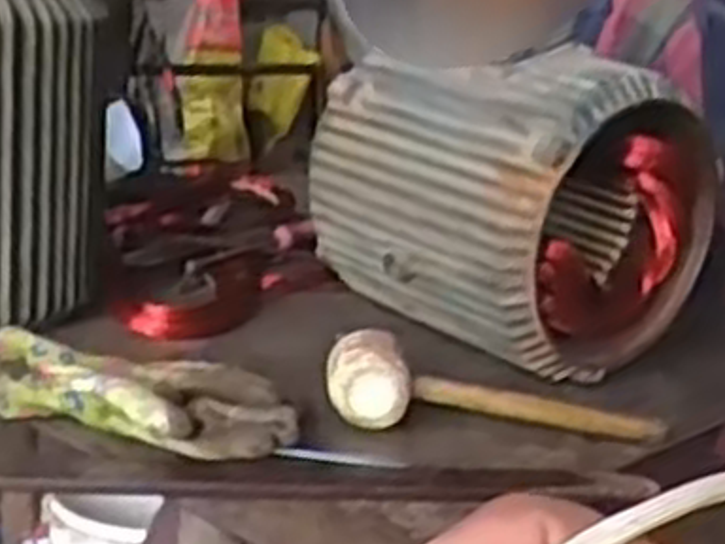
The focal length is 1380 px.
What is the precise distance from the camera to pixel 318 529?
0.839 metres

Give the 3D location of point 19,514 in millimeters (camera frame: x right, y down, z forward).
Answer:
(-483, 343, 1950)

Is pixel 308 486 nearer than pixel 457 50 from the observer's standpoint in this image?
Yes

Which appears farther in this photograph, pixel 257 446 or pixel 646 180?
pixel 646 180

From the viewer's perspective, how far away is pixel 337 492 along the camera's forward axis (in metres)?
0.899

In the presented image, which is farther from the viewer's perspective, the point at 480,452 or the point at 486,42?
the point at 486,42

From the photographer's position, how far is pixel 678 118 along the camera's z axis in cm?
115.3

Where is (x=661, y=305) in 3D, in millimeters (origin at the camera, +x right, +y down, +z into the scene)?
(263, 29, 1201)

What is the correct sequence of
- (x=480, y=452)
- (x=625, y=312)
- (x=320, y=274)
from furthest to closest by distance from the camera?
(x=320, y=274) → (x=625, y=312) → (x=480, y=452)

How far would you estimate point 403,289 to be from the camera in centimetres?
119.3

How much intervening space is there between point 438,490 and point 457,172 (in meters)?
0.302

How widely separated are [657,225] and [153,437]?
50.8 centimetres

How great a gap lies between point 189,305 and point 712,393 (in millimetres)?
466

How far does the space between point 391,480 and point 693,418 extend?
0.352 m

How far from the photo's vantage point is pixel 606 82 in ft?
3.543

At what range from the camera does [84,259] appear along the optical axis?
45.08 inches

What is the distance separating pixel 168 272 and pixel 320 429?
32.7 centimetres

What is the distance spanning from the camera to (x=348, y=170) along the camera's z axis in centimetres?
119.7

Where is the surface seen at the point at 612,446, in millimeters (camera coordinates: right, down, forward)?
(188, 131, 1022)

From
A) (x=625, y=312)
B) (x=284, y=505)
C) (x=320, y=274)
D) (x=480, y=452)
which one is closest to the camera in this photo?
(x=284, y=505)

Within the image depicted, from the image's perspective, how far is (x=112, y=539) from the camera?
5.415 feet

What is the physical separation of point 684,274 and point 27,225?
21.87 inches

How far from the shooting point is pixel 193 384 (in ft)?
3.167
